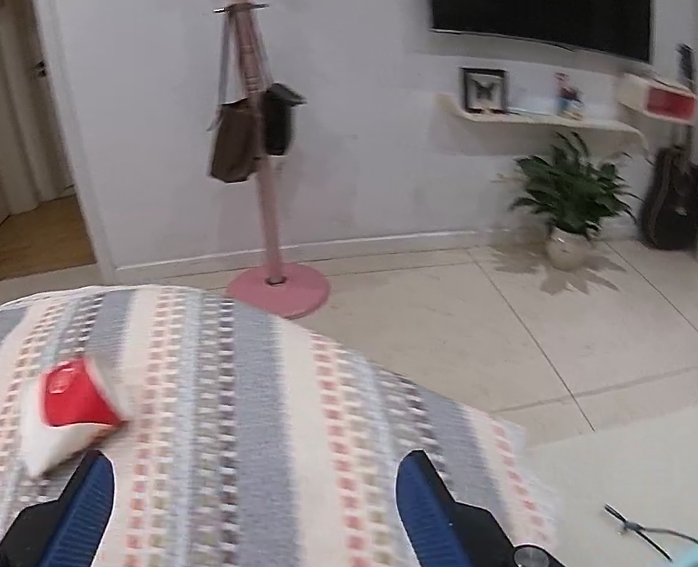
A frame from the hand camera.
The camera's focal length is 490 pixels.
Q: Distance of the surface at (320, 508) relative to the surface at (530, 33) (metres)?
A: 1.876m
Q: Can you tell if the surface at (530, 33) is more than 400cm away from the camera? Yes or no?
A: no
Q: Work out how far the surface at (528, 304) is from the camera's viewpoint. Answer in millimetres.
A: 1730mm
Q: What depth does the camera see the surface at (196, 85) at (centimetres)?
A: 155.3cm
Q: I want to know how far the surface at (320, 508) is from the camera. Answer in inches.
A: 10.1in
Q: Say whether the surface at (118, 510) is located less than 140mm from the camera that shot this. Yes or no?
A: no
